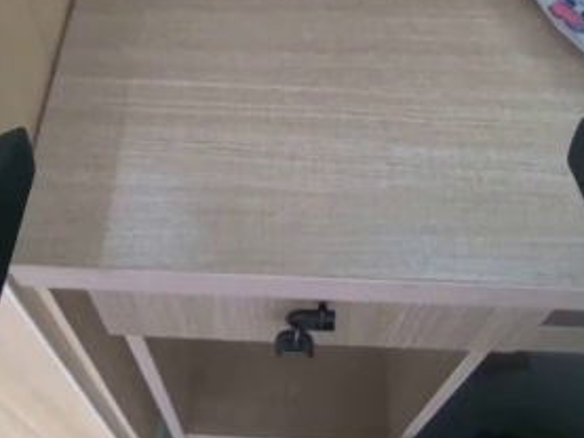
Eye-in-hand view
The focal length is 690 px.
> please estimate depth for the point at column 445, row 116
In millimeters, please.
415 millimeters.
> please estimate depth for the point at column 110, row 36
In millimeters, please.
427 millimeters.
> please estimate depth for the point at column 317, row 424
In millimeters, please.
890 millimeters.
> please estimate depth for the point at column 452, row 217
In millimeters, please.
380 millimeters.
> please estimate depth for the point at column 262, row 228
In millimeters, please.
368 millimeters.
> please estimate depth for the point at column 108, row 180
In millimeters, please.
376 millimeters.
